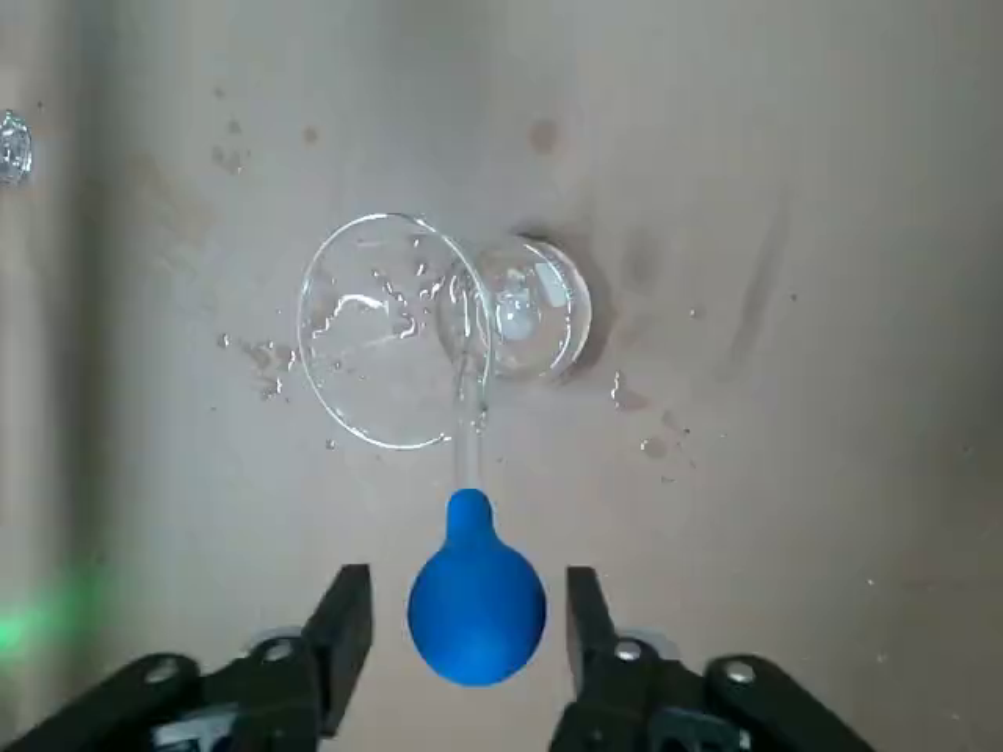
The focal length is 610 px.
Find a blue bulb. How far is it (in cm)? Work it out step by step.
Pixel: (478, 602)
Edge pixels: (424, 568), (545, 620)
Span in the image = √((545 - 424)² + (620 - 568)²) = 132 px
True span ≈ 3.1 cm
Distance from the camera = focal length × true span / span in the image = 610 × 3.1 / 132 = 14.3 cm
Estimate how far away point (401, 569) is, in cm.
40.7
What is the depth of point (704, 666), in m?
0.33
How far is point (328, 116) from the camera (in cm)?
37.5
